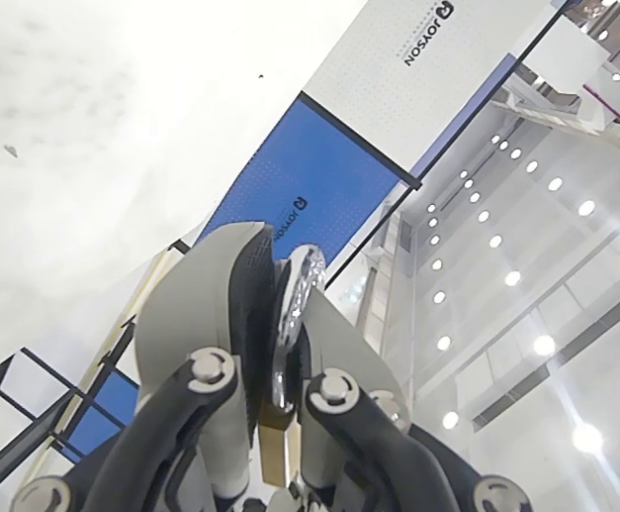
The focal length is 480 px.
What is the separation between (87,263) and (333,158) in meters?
3.15

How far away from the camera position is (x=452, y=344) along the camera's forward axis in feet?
21.62

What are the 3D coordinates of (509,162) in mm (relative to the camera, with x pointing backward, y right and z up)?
(-7318, 3019, 1404)

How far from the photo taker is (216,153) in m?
0.48

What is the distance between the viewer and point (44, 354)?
2861 millimetres

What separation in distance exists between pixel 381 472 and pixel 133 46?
0.20 m

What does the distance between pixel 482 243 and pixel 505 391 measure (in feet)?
7.38

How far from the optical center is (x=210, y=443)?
3.46 inches

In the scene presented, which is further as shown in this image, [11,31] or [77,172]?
[77,172]

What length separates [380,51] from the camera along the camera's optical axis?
313.0 centimetres

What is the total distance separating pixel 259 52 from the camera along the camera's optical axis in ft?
1.24

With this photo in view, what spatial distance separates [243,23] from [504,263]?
683.5cm

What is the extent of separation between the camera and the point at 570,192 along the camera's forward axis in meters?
6.38

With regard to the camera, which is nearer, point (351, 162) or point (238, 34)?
point (238, 34)

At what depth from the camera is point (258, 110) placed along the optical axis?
512mm

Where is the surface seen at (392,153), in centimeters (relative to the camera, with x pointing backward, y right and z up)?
(-333.1, 56.7, 71.1)

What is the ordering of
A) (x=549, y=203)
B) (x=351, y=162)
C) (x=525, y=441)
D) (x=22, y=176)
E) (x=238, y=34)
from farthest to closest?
(x=549, y=203), (x=525, y=441), (x=351, y=162), (x=238, y=34), (x=22, y=176)

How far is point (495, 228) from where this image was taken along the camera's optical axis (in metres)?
6.96

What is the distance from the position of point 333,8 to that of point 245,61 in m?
0.17

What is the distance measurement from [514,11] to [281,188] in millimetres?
1872

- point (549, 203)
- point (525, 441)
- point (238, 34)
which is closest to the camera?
point (238, 34)

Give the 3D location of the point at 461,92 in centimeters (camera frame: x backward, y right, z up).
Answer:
(-310.8, 97.2, 104.8)

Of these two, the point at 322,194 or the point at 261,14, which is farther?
the point at 322,194
